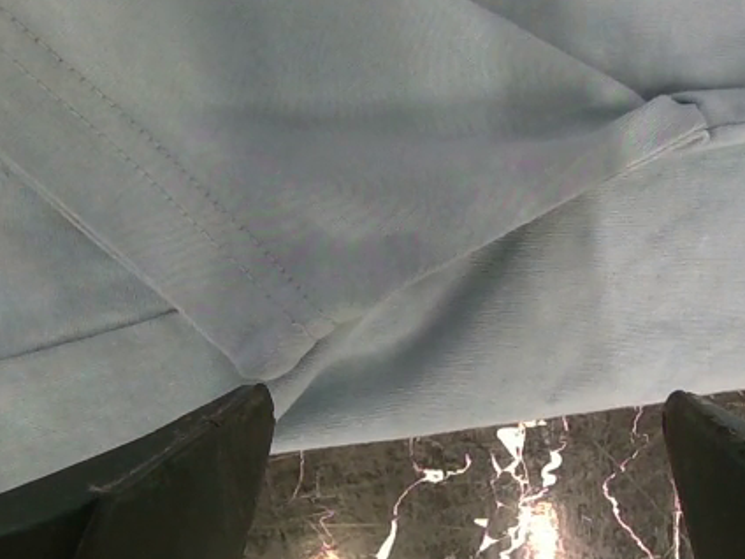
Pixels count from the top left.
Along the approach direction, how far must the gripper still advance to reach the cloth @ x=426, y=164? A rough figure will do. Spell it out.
five centimetres

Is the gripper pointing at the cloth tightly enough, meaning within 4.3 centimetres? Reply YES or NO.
YES

